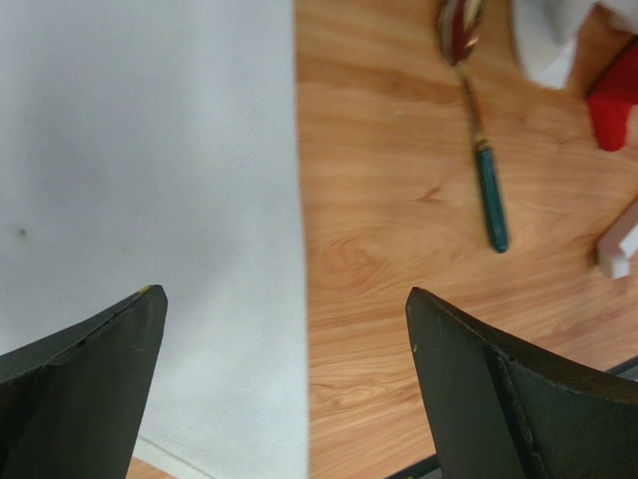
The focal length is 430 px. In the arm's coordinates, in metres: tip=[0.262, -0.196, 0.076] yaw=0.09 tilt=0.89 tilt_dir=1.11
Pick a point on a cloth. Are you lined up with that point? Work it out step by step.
Cloth: at (76, 130)
Where the gripper would land, going straight down: (211, 265)
Gap right in the image ≈ -0.055 m
Gap up in the image ≈ 0.059 m
Image right, in the arm's axes = (cos(yaw), sin(yaw)) = (cos(0.09), sin(0.09)) = (0.996, 0.090)
Image up, in the arm's axes = (-sin(yaw), cos(yaw)) = (-0.090, 0.996)
Move = gap right * image right + gap up * image up = -0.055 * (0.996, 0.090) + 0.059 * (-0.090, 0.996) = (-0.060, 0.054) m
Target = tip + move = (0.262, -0.196) + (-0.060, 0.054) = (0.202, -0.142) m
Length of the move = sqrt((-0.060)^2 + 0.054^2) = 0.081 m
Lined up (within 0.02 m)? 0.081 >= 0.02, so no
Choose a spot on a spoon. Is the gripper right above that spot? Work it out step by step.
Spoon: at (457, 42)
Where the gripper would land, going straight down: (211, 265)
Gap right in the image ≈ 0.153 m
Gap up in the image ≈ 0.123 m
Image right, in the arm's axes = (cos(yaw), sin(yaw)) = (cos(0.09), sin(0.09)) = (0.996, 0.090)
Image up, in the arm's axes = (-sin(yaw), cos(yaw)) = (-0.090, 0.996)
Move = gap right * image right + gap up * image up = 0.153 * (0.996, 0.090) + 0.123 * (-0.090, 0.996) = (0.141, 0.136) m
Target = tip + move = (0.262, -0.196) + (0.141, 0.136) = (0.403, -0.060) m
Length of the move = sqrt(0.141^2 + 0.136^2) = 0.196 m
Lined up (within 0.02 m)? 0.196 >= 0.02, so no
